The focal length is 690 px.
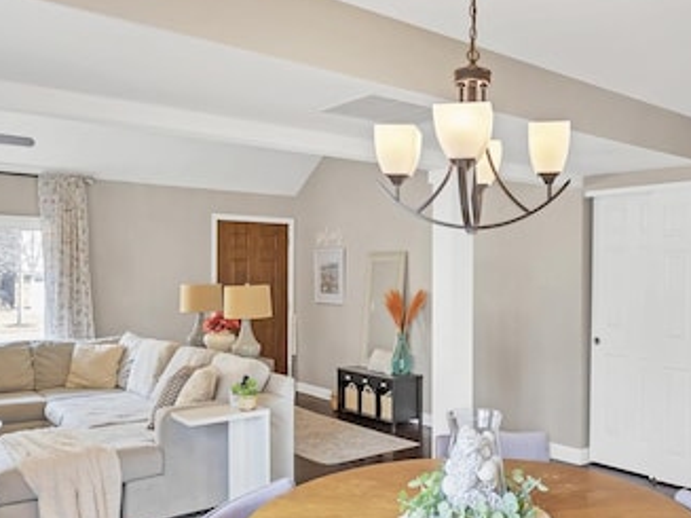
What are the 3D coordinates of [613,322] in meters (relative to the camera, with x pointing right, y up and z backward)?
(1.92, -0.45, -4.76)

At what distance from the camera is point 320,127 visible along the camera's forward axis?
3.48 m

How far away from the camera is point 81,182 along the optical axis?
717 centimetres

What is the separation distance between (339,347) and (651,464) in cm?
406

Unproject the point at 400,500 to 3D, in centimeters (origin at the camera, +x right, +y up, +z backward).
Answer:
(17, -75, -212)

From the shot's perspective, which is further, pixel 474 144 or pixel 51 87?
pixel 51 87

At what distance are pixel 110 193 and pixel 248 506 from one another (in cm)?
582

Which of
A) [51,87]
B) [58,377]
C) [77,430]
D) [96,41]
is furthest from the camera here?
[58,377]

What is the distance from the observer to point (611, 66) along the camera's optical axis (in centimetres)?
320

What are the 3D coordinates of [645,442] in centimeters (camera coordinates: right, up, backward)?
(208, -128, -456)

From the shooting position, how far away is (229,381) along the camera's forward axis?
4.53 meters

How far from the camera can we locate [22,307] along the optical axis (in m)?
7.05

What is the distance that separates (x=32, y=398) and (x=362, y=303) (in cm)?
326

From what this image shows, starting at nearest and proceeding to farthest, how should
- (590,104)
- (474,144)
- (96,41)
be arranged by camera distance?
(474,144) < (96,41) < (590,104)

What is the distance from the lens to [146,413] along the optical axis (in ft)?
17.3

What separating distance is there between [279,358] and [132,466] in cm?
459

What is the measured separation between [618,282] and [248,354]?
2853mm

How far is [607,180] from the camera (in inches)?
186

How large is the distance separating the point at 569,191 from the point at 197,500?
326cm

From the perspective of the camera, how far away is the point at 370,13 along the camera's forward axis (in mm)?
2705

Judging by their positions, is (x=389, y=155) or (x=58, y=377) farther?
(x=58, y=377)

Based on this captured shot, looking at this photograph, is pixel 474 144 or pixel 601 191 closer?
pixel 474 144

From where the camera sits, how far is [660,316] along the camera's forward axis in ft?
14.7
